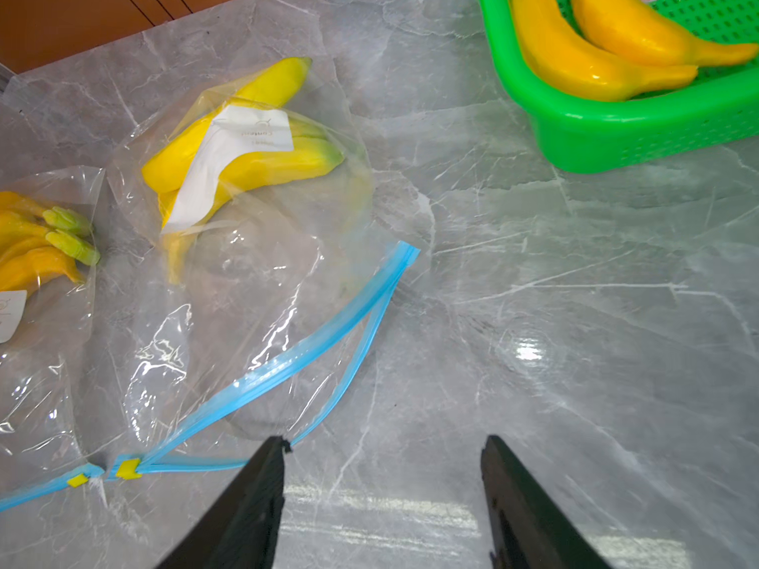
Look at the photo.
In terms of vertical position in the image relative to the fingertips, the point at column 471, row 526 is further down.
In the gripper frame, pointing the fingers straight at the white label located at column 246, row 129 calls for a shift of 3.8in left and 2.4in up.
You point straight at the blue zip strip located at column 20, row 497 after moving 12.6in left and 8.5in down.
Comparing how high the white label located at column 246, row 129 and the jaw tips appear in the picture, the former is higher.
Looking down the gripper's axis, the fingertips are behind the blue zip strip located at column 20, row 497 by 4.4in.
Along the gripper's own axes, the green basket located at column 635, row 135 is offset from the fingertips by 4.5in right, 2.7in up and 3.9in forward.
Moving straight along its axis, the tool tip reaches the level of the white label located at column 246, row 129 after 7.2in.
